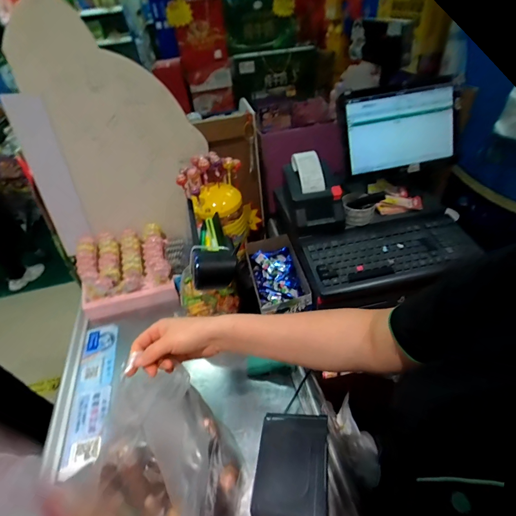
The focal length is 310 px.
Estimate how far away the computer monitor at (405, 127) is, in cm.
72.7
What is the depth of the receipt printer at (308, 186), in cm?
77.6
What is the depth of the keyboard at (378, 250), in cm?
72.1
